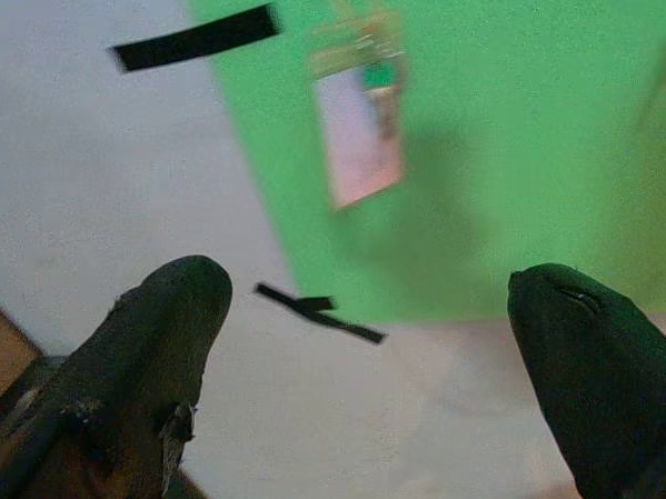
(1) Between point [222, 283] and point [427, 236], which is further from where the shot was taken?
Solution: Point [427, 236]
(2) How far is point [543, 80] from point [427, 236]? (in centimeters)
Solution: Approximately 13.5 cm
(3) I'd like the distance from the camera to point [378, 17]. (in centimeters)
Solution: Approximately 26.9 cm
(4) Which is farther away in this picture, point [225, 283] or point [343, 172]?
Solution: Point [343, 172]
